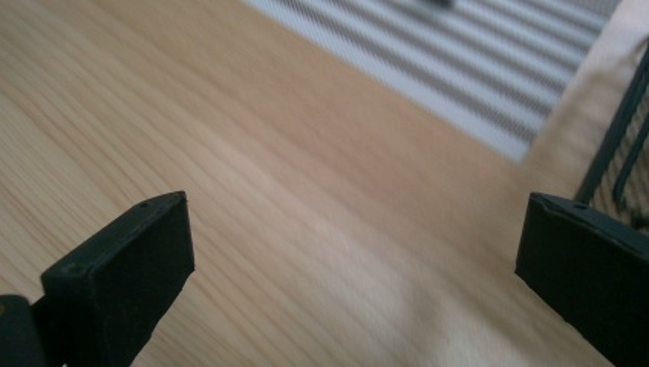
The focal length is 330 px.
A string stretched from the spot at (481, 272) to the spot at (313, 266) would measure 0.070m.
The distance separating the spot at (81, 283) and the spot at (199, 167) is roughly 0.108m.
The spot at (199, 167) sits 0.156m from the camera.
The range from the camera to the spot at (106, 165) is 0.154m.
